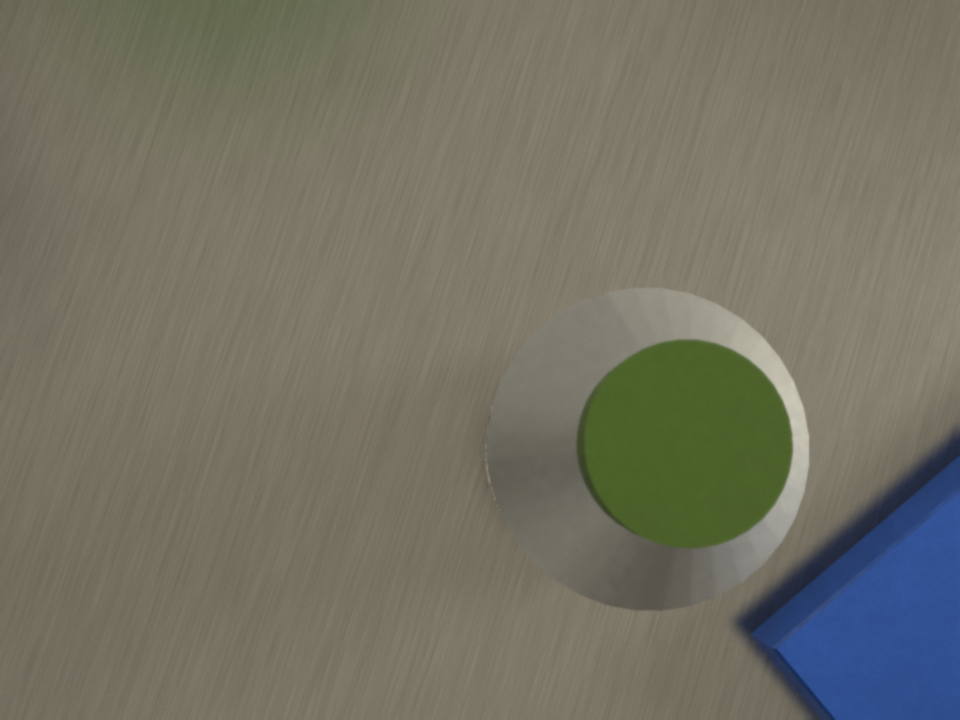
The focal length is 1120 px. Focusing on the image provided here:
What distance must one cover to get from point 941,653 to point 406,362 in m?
0.147

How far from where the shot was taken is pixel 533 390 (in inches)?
7.50

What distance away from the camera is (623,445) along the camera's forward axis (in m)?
0.160

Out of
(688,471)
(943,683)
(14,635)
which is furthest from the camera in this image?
(14,635)

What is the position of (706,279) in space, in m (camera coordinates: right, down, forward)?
(0.059, -0.021, 0.291)

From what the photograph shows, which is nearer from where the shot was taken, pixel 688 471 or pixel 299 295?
pixel 688 471

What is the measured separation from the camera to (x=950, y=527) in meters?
0.263

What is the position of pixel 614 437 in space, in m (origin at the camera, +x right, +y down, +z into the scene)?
(0.019, 0.011, 0.160)

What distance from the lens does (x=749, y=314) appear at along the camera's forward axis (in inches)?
11.43

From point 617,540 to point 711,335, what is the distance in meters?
0.038

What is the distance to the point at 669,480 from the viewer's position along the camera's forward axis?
0.160 metres

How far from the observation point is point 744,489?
159 mm

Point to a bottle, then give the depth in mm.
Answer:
(647, 449), 160 mm

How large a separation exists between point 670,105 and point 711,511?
164 millimetres

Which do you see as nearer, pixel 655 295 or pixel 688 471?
pixel 688 471

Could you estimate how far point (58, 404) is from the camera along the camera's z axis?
0.946 ft

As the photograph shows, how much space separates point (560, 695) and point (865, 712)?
0.073 meters

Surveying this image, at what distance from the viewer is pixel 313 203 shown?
0.961ft
